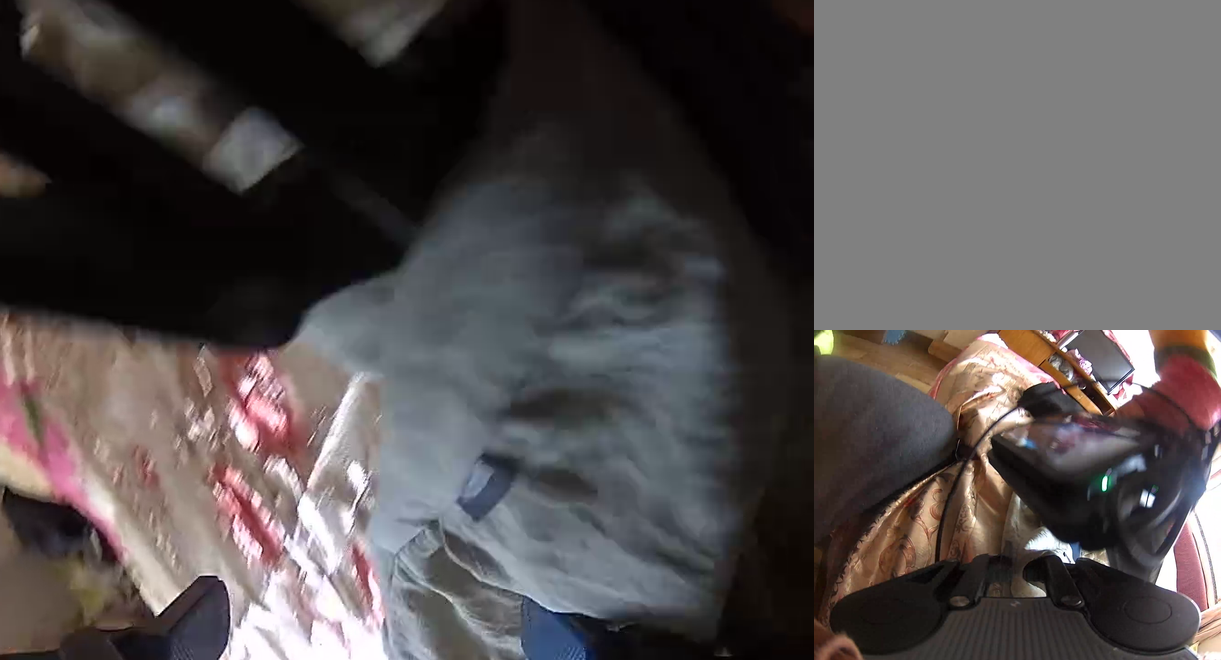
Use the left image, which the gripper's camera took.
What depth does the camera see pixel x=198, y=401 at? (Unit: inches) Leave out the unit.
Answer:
16.5
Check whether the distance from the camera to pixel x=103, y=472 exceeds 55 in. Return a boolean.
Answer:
False
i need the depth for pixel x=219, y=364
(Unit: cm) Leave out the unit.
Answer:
35.2
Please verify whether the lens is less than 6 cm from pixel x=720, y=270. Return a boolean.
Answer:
False
